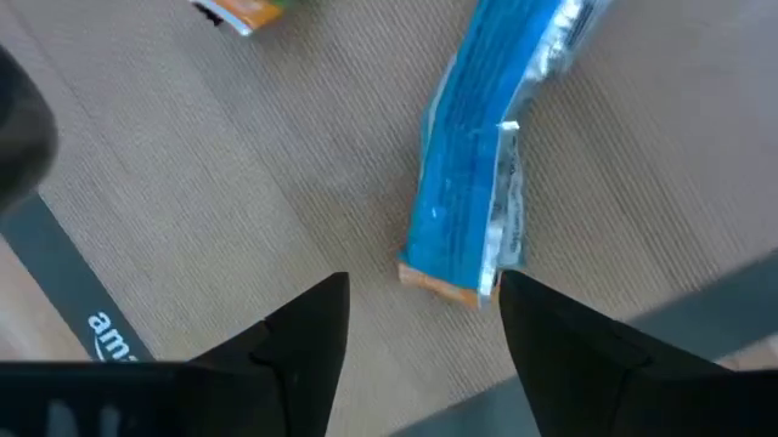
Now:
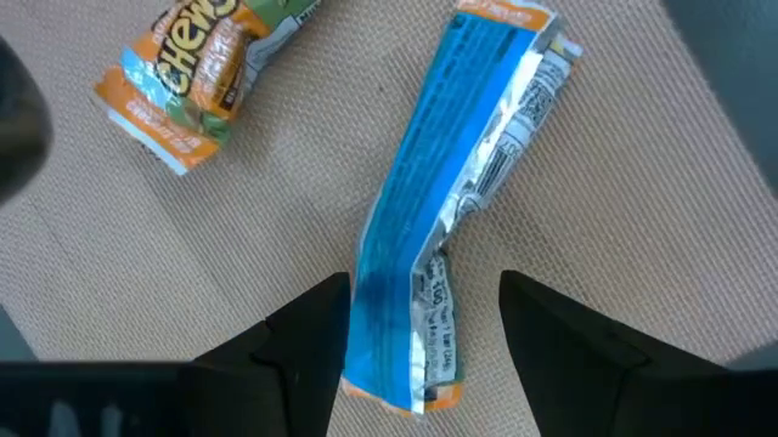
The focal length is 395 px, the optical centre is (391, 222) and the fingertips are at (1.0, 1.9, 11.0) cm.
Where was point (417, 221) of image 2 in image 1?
[507, 77]
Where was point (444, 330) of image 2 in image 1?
[513, 207]
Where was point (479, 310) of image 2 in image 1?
[548, 189]
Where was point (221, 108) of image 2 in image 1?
out of view
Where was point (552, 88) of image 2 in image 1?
out of view
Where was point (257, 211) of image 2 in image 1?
[313, 91]
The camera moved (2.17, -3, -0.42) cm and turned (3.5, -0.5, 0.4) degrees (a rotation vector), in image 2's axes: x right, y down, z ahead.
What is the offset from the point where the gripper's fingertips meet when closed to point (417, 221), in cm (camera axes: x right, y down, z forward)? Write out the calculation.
Same point in image 1: (507, 77)
Lens distortion: small
Corrected for the turn = (507, 77) rotated by (-3.5, 0.5, -0.4) degrees = (507, 103)
Shift in y = 103 - 221 = -118 px
Pixels from centre = 103 - 222 = -119 px
Depth = (focal length * move down - pixels from centre * move ahead) / shift = (395 * (-3) - (-119) * (-0.42)) / (-118) = (-1185 - 49.98) / (-118) = -1234.98 / (-118) = 10.5 cm
Right of the camera = (x - centre x) * depth / focal length = (417 - 391) * 10.5 / 395 = 0.7 cm
Down from the camera = (y - centre y) * depth / focal length = (221 - 222) * 10.5 / 395 = 0.0 cm
Offset = (right, down, depth) - fingertips = (0.7, 0.0, 10.5) - (1.0, 1.9, 11.0) = (-0.3, -1.9, -0.5) cm
Would the fingertips close on that exact spot? no
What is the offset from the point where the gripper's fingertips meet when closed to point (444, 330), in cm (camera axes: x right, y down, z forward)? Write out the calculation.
Same point in image 1: (513, 207)
Lens distortion: small
Corrected for the turn = (513, 207) rotated by (-3.5, 0.5, -0.4) degrees = (517, 230)
Shift in y = 230 - 330 = -100 px
Pixels from centre = 230 - 222 = 8 px
Depth = (focal length * move down - pixels from centre * move ahead) / shift = (395 * (-3) - 8 * (-0.42)) / (-100) = (-1185 - (-3.36)) / (-100) = -1181.64 / (-100) = 11.8 cm
Right of the camera = (x - centre x) * depth / focal length = (444 - 391) * 11.8 / 395 = 1.6 cm
Down from the camera = (y - centre y) * depth / focal length = (330 - 222) * 11.8 / 395 = 3.2 cm
Offset = (right, down, depth) - fingertips = (1.6, 3.2, 11.8) - (1.0, 1.9, 11.0) = (0.6, 1.3, 0.8) cm
Would the fingertips close on that exact spot? maybe
